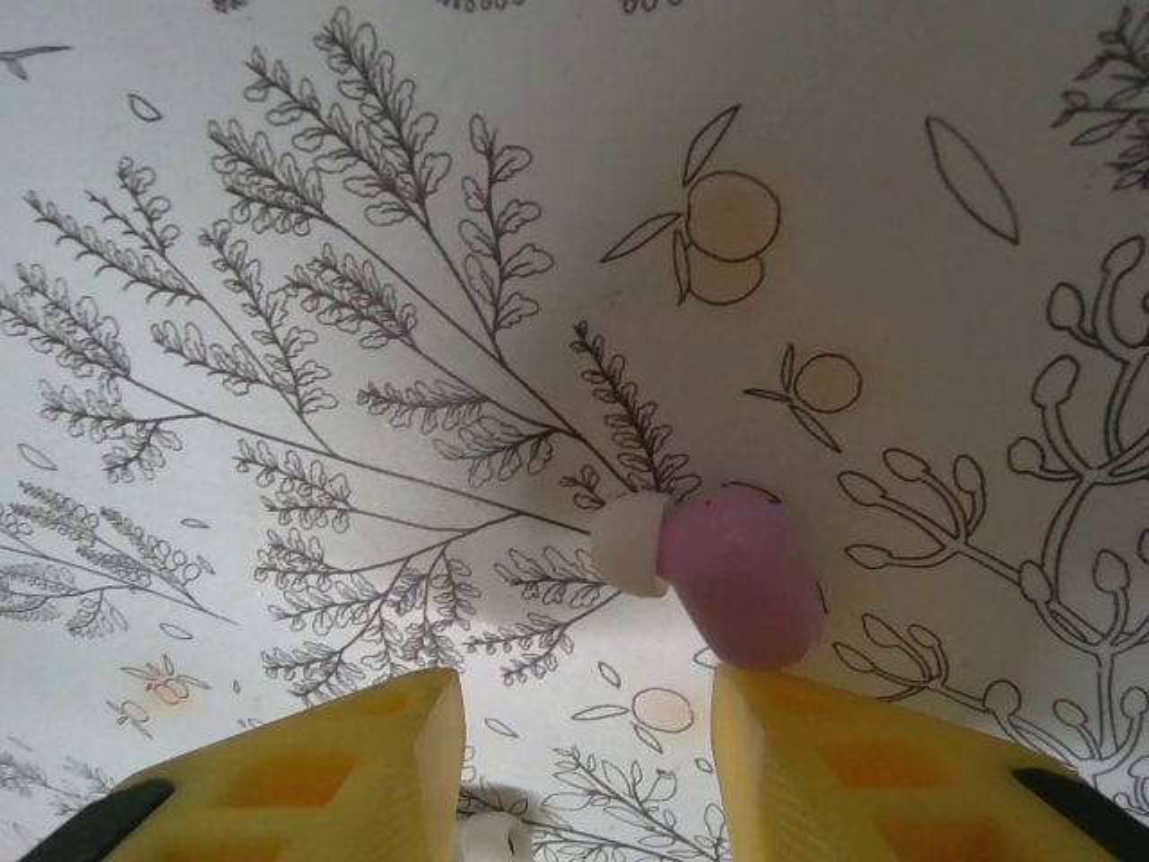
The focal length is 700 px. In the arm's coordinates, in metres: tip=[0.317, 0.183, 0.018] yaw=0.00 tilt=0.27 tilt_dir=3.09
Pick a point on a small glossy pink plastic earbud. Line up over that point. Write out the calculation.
Small glossy pink plastic earbud: pixel (727, 552)
Spot straight below the gripper: (602, 658)
Offset right in the picture ≈ 0.016 m
Offset up in the picture ≈ 0.026 m
Picture right, in the arm's axes = (cos(yaw), sin(yaw)) = (cos(0.00), sin(0.00)) = (1.000, 0.000)
Picture up, in the arm's axes = (-sin(yaw), cos(yaw)) = (0.000, 1.000)
Move = offset right × picture right + offset up × picture up = 0.016 × (1.000, 0.000) + 0.026 × (0.000, 1.000) = (0.016, 0.026) m
Goal = tip + move = (0.317, 0.183) + (0.016, 0.026) = (0.333, 0.209) m
Length of the move = √(0.016² + 0.026²) = 0.031 m
Lined up to begin with (within 0.02 m)? 0.031 ≥ 0.02, so no
